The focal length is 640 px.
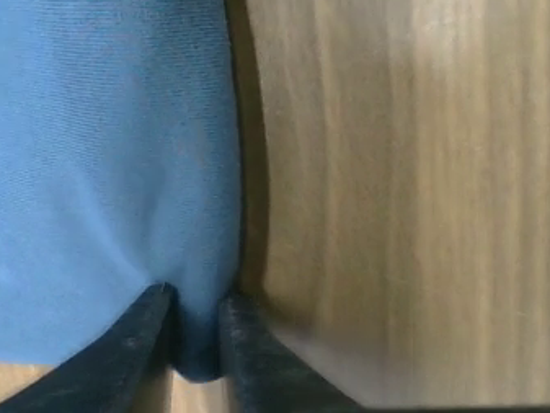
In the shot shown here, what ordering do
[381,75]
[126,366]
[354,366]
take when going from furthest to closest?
[354,366] → [381,75] → [126,366]

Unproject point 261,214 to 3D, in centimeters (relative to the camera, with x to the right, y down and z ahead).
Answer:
(-0.3, 0.2, 14.3)

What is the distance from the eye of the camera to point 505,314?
5.17 inches

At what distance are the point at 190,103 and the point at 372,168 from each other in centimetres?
3.9

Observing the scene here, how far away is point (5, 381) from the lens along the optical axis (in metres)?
0.189

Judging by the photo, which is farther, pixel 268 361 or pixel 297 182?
pixel 297 182

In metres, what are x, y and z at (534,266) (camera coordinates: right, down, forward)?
(0.050, 0.012, 0.126)

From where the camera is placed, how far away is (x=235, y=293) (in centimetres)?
13.6

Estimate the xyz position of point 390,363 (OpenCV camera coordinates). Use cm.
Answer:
(2.6, 3.5, 14.3)

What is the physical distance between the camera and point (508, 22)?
0.378ft

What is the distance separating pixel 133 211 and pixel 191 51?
37 mm

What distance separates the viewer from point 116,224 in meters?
0.139

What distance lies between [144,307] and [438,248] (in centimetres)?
6.0

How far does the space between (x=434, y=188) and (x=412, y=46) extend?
2.8cm

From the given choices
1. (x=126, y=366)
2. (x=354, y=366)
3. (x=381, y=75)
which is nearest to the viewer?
(x=126, y=366)

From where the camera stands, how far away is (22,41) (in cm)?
13.2

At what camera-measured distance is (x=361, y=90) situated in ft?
0.417

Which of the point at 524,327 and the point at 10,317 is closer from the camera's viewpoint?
the point at 524,327

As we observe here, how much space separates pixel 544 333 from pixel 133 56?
9.8 cm

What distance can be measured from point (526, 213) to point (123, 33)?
3.32 inches

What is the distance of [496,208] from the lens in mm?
125

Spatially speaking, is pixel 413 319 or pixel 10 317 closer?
pixel 413 319

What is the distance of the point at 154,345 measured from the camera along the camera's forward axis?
10.6 centimetres
